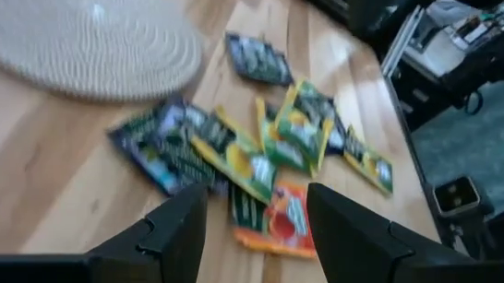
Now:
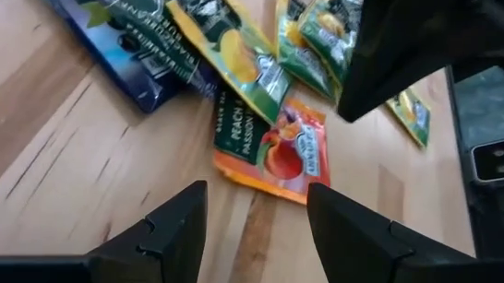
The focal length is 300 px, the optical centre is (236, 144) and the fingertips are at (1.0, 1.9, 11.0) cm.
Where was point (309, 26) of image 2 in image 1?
[283, 123]
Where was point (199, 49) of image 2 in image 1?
[214, 162]
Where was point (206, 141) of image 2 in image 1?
[227, 223]
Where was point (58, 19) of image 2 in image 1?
[129, 162]
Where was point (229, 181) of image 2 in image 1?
[246, 248]
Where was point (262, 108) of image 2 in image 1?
[259, 194]
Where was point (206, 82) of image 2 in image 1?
[221, 184]
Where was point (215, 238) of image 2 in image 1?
out of view
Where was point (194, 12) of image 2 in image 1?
[206, 137]
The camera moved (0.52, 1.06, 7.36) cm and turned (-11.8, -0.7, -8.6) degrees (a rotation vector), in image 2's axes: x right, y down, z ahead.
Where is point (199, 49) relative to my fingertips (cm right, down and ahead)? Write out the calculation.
Match in image 1: (214, 162)
Lens distortion: small
With the camera's turn undone = (214, 162) rotated by (11.8, 0.7, 8.6) degrees = (220, 97)
Disparity in y = 97 - 49 = 48 px
Pixels from centre = 97 - 144 = -47 px
Depth = (focal length * move down - pixels from centre * move ahead) / disparity = (300 * 1.06 - (-47) * 7.36) / 48 = (318 - (-345.92)) / 48 = 663.92 / 48 = 13.8 cm
Right of the camera = (x - centre x) * depth / focal length = (199 - 236) * 13.8 / 300 = -1.7 cm
Down from the camera = (y - centre y) * depth / focal length = (49 - 144) * 13.8 / 300 = -4.4 cm
From the fingertips = (right, down, depth) - fingertips = (-1.7, -4.4, 13.8) - (1.0, 1.9, 11.0) = (-2.7, -6.3, 2.8) cm
Between the fingers? no
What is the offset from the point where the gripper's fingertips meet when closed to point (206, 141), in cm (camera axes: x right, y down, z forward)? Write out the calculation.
Match in image 1: (227, 223)
Lens distortion: small
With the camera's turn undone = (227, 223) rotated by (11.8, 0.7, 8.6) degrees = (224, 158)
Disparity in x = 224 - 206 = 18 px
Pixels from centre = 224 - 236 = -12 px
Depth = (focal length * move right - pixels from centre * move ahead) / disparity = (300 * 0.52 - (-12) * 7.36) / 18 = (156 - (-88.32)) / 18 = 244.32 / 18 = 13.6 cm
Right of the camera = (x - centre x) * depth / focal length = (206 - 236) * 13.6 / 300 = -1.4 cm
Down from the camera = (y - centre y) * depth / focal length = (141 - 144) * 13.6 / 300 = -0.1 cm
From the fingertips = (right, down, depth) - fingertips = (-1.4, -0.1, 13.6) - (1.0, 1.9, 11.0) = (-2.4, -2.0, 2.6) cm
Between the fingers? no
